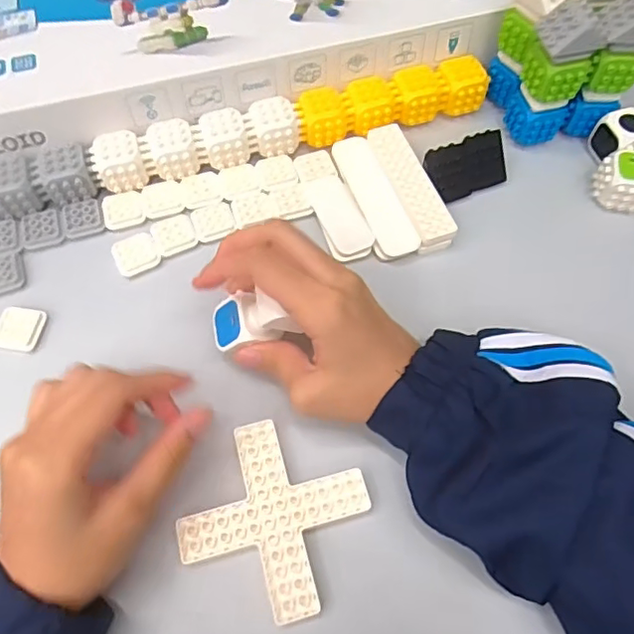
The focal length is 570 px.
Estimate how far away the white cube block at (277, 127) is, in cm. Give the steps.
Edges: (267, 98), (284, 154)
True size ≈ 4.3 cm
Size in pixels = sqrt((284 - 267)^2 + (154 - 98)^2) = 59 px
Depth = focal length * true size / size in pixels = 570 * 4.3 / 59 = 41.5 cm
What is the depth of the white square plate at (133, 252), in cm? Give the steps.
Edges: (115, 264), (156, 245)
True size ≈ 3.0 cm
Size in pixels = sqrt((156 - 115)^2 + (264 - 245)^2) = 45 px
Depth = focal length * true size / size in pixels = 570 * 3.0 / 45 = 38.0 cm
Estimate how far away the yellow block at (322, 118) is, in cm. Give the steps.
Edges: (322, 87), (322, 148)
True size ≈ 4.4 cm
Size in pixels = 148 - 87 = 61 px
Depth = focal length * true size / size in pixels = 570 * 4.4 / 61 = 41.1 cm
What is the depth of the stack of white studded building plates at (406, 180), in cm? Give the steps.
Edges: (384, 126), (442, 247)
True size ≈ 9.6 cm
Size in pixels = sqrt((442 - 384)^2 + (247 - 126)^2) = 134 px
Depth = focal length * true size / size in pixels = 570 * 9.6 / 134 = 40.8 cm
